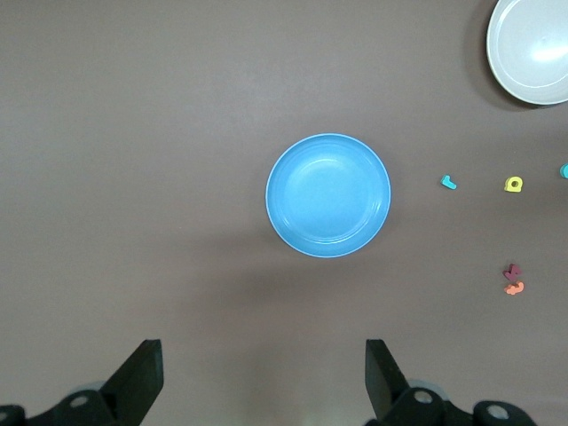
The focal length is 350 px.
From where the picture was taken, the blue plate is about 0.559 m away.
The blue plate is approximately 0.198 m in width.
